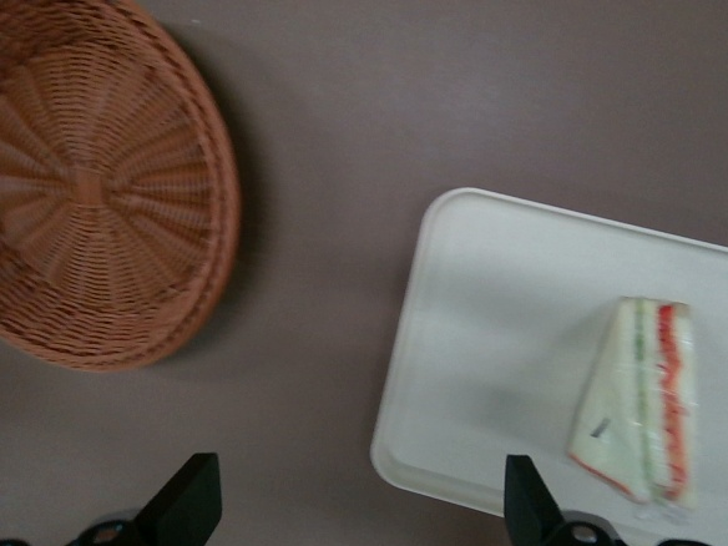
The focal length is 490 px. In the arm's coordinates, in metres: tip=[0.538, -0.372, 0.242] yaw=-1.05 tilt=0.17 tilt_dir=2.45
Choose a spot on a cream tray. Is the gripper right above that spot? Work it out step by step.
Cream tray: at (498, 337)
Spot straight below the gripper: (432, 304)
Error right in the image ≈ 0.053 m
Error up in the image ≈ -0.026 m
Image right, in the arm's axes = (cos(yaw), sin(yaw)) = (cos(-1.05), sin(-1.05)) = (0.498, -0.867)
Image up, in the arm's axes = (-sin(yaw), cos(yaw)) = (0.867, 0.498)
Move = error right × image right + error up × image up = 0.053 × (0.498, -0.867) + (-0.026) × (0.867, 0.498) = (0.004, -0.059) m
Target = tip + move = (0.538, -0.372) + (0.004, -0.059) = (0.542, -0.431) m
Distance to move = √(0.004² + (-0.059)²) = 0.059 m
Lined up (within 0.02 m)? 0.059 ≥ 0.02, so no
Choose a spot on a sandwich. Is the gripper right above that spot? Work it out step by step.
Sandwich: at (638, 398)
Spot straight below the gripper: (432, 304)
Error right in the image ≈ 0.158 m
Error up in the image ≈ -0.064 m
Image right, in the arm's axes = (cos(yaw), sin(yaw)) = (cos(-1.05), sin(-1.05)) = (0.498, -0.867)
Image up, in the arm's axes = (-sin(yaw), cos(yaw)) = (0.867, 0.498)
Move = error right × image right + error up × image up = 0.158 × (0.498, -0.867) + (-0.064) × (0.867, 0.498) = (0.023, -0.169) m
Target = tip + move = (0.538, -0.372) + (0.023, -0.169) = (0.561, -0.541) m
Distance to move = √(0.023² + (-0.169)²) = 0.171 m
Lined up (within 0.02 m)? 0.171 ≥ 0.02, so no
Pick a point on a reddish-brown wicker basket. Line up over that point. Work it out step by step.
Reddish-brown wicker basket: at (92, 187)
Spot straight below the gripper: (432, 304)
Error right in the image ≈ -0.282 m
Error up in the image ≈ 0.097 m
Image right, in the arm's axes = (cos(yaw), sin(yaw)) = (cos(-1.05), sin(-1.05)) = (0.498, -0.867)
Image up, in the arm's axes = (-sin(yaw), cos(yaw)) = (0.867, 0.498)
Move = error right × image right + error up × image up = -0.282 × (0.498, -0.867) + 0.097 × (0.867, 0.498) = (-0.056, 0.293) m
Target = tip + move = (0.538, -0.372) + (-0.056, 0.293) = (0.482, -0.079) m
Distance to move = √((-0.056)² + 0.293²) = 0.298 m
Lined up before the move (within 0.02 m)? 0.298 ≥ 0.02, so no
